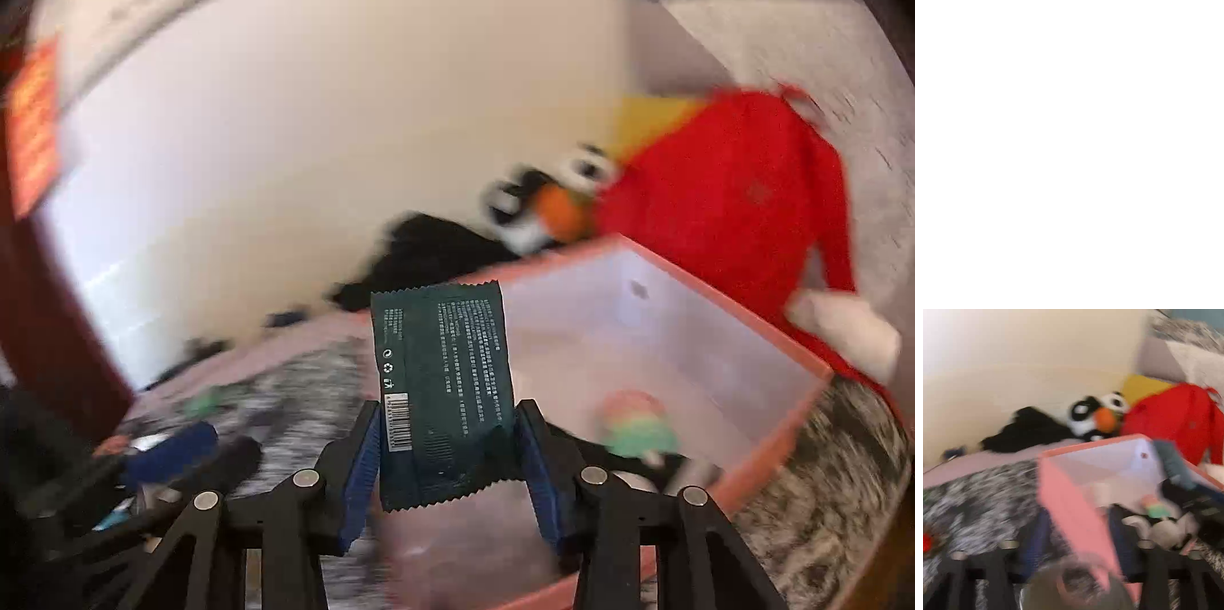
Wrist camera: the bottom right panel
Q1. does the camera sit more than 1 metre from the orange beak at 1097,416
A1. No.

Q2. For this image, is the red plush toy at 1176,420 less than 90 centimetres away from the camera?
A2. Yes.

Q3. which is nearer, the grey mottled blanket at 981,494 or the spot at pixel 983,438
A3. The grey mottled blanket at 981,494, I think.

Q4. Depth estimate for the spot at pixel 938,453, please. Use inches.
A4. About 20.4 inches from the camera.

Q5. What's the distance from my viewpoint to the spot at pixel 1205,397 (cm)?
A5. Its depth is about 44.3 centimetres.

